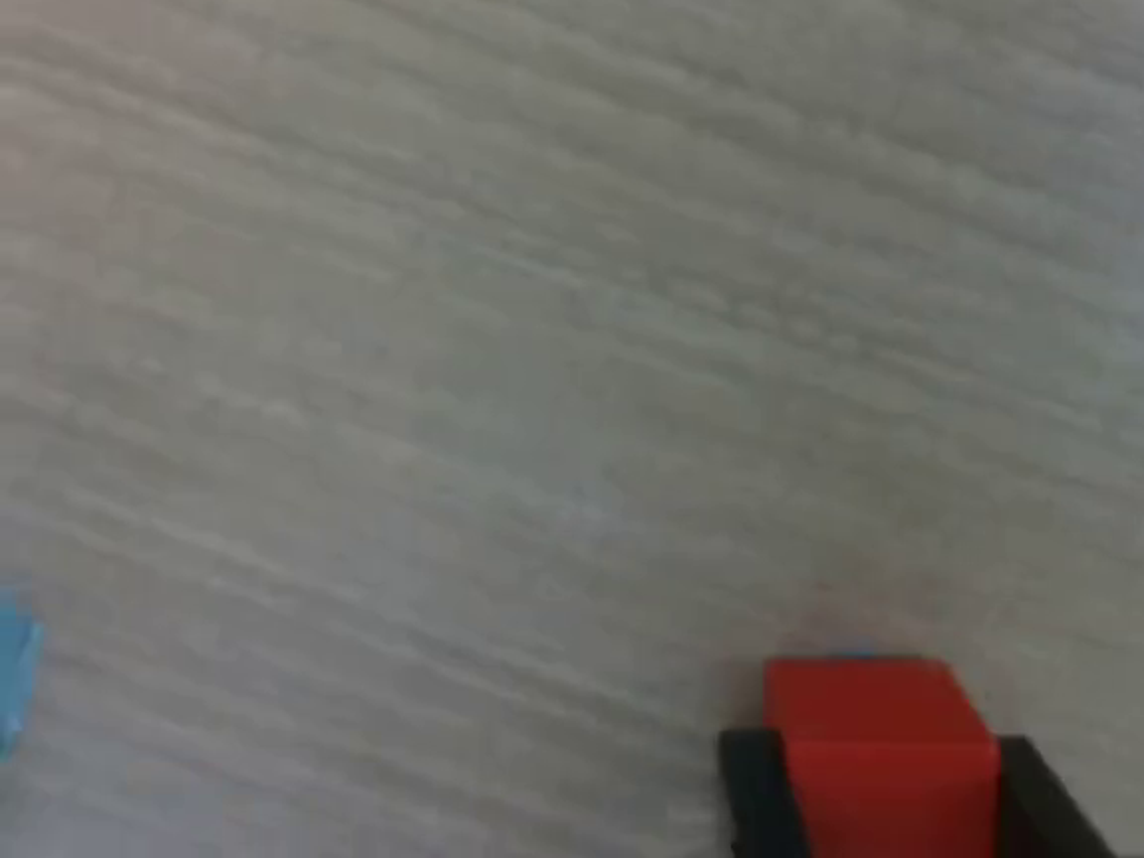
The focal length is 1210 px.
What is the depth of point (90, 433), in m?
0.168
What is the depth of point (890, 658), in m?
0.172
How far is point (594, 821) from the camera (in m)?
0.178
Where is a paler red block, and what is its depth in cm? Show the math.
Position in the image: (894, 767)
Endpoints: (787, 757), (998, 757)
Apparent size = 998 - 787 = 211 px
True size ≈ 2.4 cm
Depth = focal length · true size / apparent size = 1210 · 2.4 / 211 = 13.8 cm
